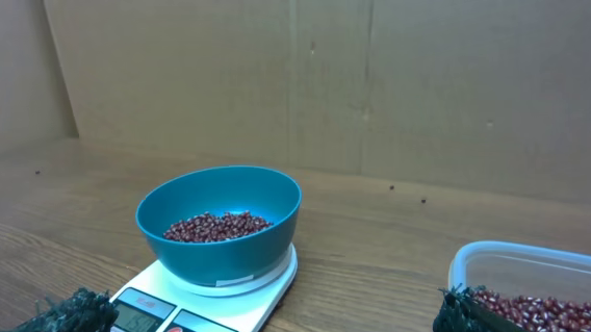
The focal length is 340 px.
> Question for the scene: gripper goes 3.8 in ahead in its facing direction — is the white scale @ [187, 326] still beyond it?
yes
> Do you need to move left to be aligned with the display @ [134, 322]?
yes
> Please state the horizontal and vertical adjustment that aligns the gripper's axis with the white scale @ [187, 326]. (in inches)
3.2 to the left and 6.8 down
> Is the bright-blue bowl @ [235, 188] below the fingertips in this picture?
no
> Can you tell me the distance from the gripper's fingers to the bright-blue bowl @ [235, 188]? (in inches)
13.4
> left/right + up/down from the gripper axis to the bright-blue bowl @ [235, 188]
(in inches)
2.1 to the left and 4.4 down
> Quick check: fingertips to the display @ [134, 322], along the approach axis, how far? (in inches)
6.4
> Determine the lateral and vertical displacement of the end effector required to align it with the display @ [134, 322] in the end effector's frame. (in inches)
5.3 to the left and 7.0 down
